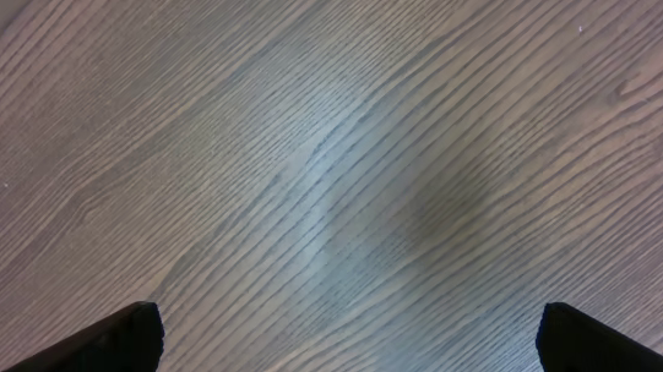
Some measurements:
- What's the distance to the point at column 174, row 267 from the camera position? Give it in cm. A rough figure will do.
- 34 centimeters
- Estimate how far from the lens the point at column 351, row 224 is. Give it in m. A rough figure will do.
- 0.32 meters
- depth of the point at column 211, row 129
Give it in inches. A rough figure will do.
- 13 inches
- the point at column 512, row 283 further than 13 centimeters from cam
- Yes
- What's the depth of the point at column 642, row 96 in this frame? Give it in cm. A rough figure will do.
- 29 centimeters
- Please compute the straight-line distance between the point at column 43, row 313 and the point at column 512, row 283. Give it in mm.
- 401 millimeters
